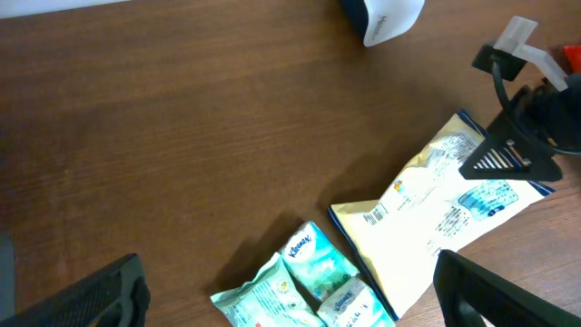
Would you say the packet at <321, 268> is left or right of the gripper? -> right
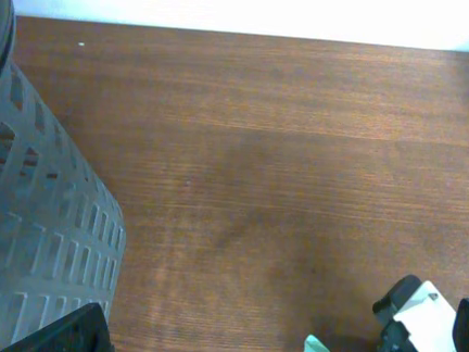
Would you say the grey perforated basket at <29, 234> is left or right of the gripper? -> left
